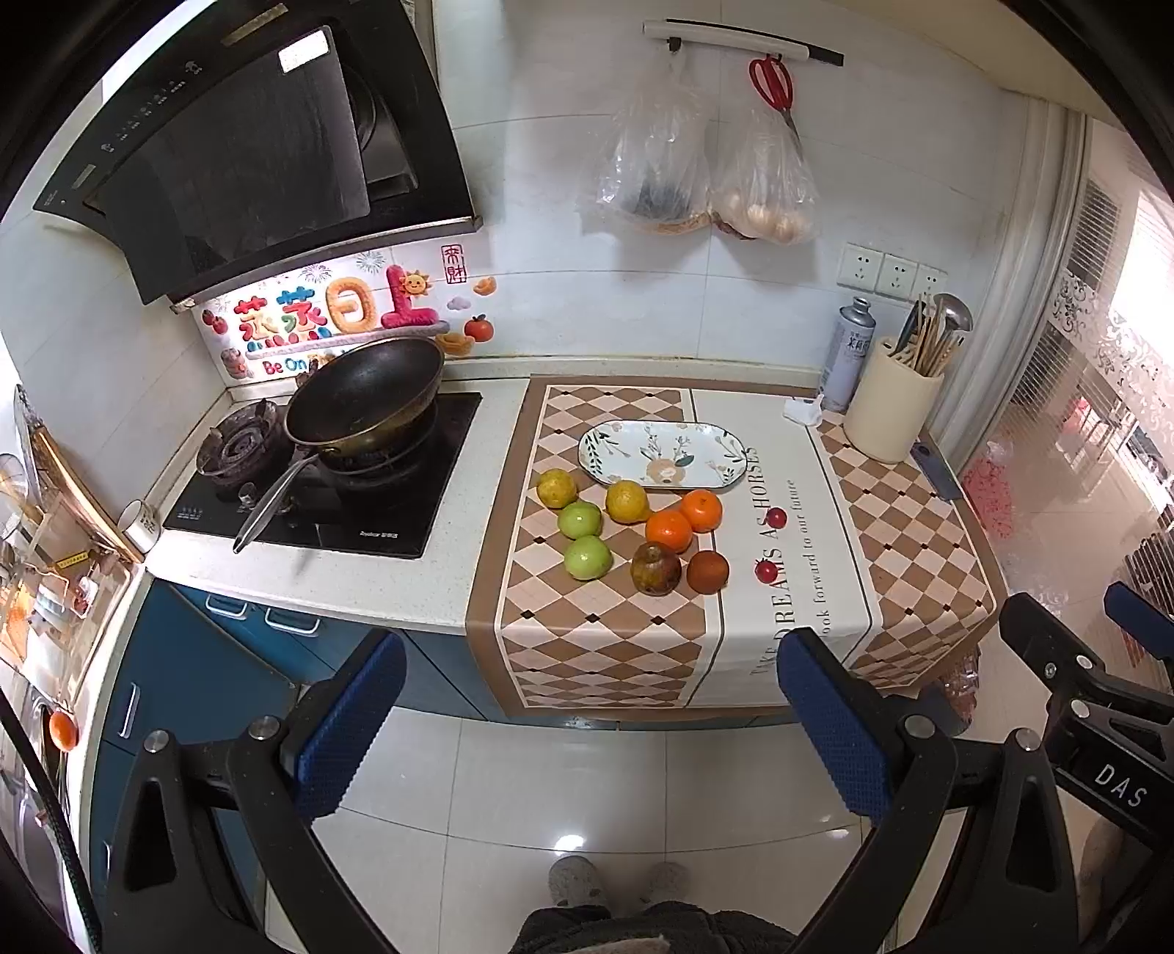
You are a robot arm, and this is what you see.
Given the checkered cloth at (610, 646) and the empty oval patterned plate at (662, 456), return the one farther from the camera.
The empty oval patterned plate, by depth.
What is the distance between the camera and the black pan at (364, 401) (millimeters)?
The camera is 784 mm from the black pan at (364, 401).
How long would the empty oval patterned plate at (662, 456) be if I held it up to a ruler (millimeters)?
About 289 mm, I think.
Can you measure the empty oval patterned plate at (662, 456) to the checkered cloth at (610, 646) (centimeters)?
Somewhere around 33.7 cm.
